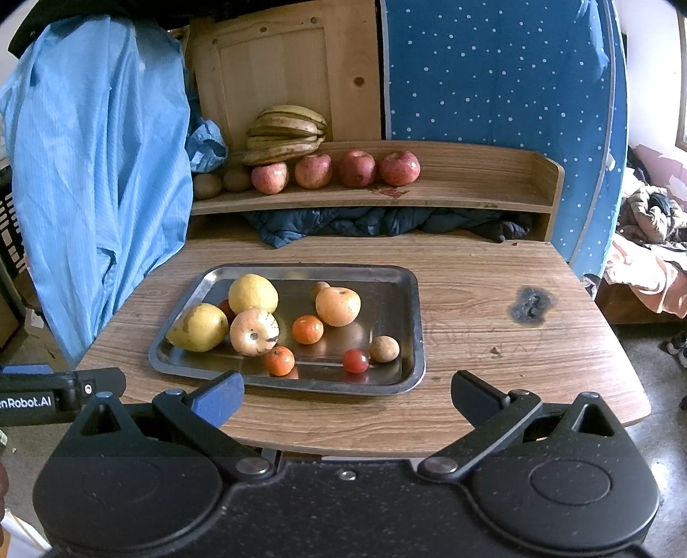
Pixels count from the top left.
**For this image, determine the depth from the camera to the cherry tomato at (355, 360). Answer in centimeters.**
29.8 cm

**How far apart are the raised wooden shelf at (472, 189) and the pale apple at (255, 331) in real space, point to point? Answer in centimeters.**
42.1 cm

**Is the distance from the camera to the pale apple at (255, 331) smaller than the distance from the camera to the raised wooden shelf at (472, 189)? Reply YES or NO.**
YES

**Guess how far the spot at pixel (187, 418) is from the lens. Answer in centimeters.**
7.0 cm

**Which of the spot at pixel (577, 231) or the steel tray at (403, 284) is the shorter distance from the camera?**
the steel tray at (403, 284)

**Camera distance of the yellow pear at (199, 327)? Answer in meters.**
0.309 m

